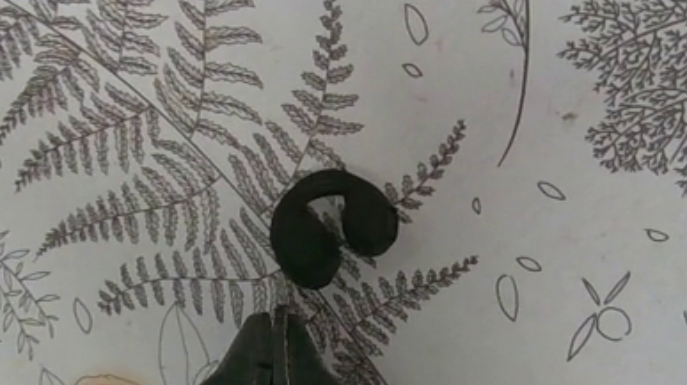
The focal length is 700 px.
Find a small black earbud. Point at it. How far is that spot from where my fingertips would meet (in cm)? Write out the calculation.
Where the fingertips would meet: pixel (274, 330), depth ≈ 14.9 cm
Small black earbud: pixel (306, 249), depth ≈ 15.0 cm
Ahead = object depth - fingertip depth = 15.0 - 14.9 = 0.1 cm
Right of the fingertips ≈ 0.7 cm
Down from the fingertips ≈ -1.7 cm
Straight-line distance = √(ahead² + right² + down²) = √(0.1² + 0.7² + (-1.7)²) = 1.8 cm
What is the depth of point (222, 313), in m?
0.168
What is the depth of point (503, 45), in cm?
13.8
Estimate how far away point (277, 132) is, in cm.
15.7
